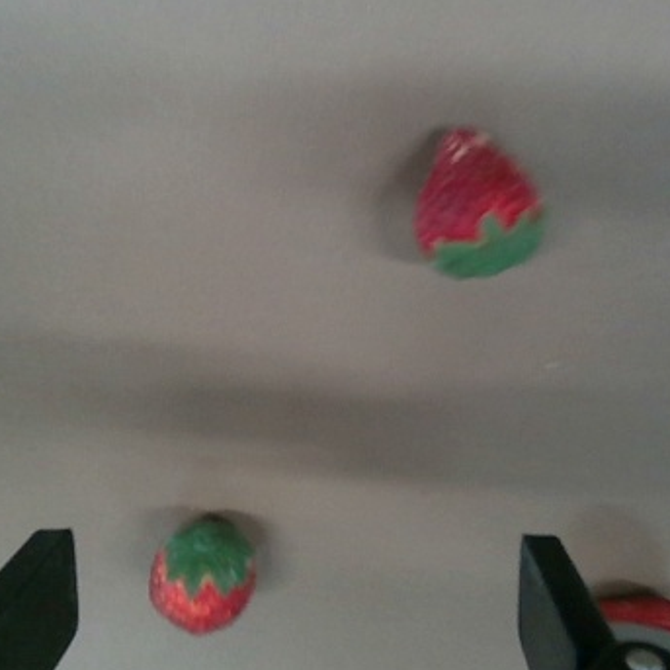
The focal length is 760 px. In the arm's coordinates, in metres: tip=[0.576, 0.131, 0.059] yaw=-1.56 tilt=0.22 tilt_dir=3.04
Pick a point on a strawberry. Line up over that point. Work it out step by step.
Strawberry: pixel (477, 213)
Spot straight below the gripper: (321, 404)
Gap right in the image ≈ 0.039 m
Gap up in the image ≈ 0.067 m
Image right, in the arm's axes = (cos(yaw), sin(yaw)) = (cos(-1.56), sin(-1.56)) = (0.011, -1.000)
Image up, in the arm's axes = (-sin(yaw), cos(yaw)) = (1.000, 0.011)
Move = gap right * image right + gap up * image up = 0.039 * (0.011, -1.000) + 0.067 * (1.000, 0.011) = (0.067, -0.038) m
Goal = tip + move = (0.576, 0.131) + (0.067, -0.038) = (0.643, 0.093) m
Length of the move = sqrt(0.067^2 + (-0.038)^2) = 0.077 m
Already lined up (within 0.02 m)? 0.077 >= 0.02, so no
